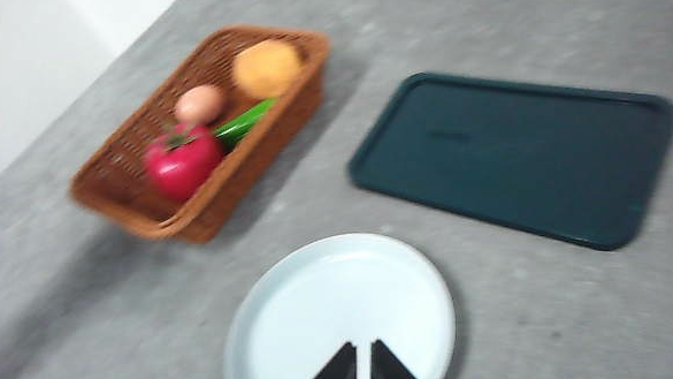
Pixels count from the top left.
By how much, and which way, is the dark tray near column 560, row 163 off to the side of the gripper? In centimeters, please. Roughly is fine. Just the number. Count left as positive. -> -17
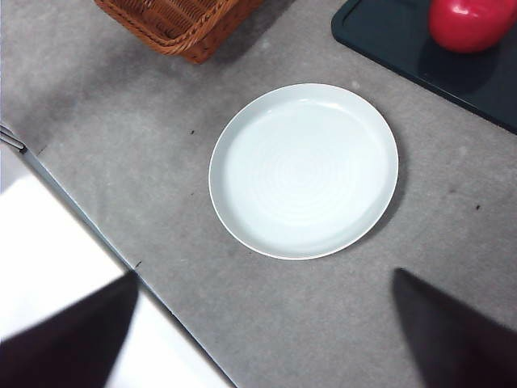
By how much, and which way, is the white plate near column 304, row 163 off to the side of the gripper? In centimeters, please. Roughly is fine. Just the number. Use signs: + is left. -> -4
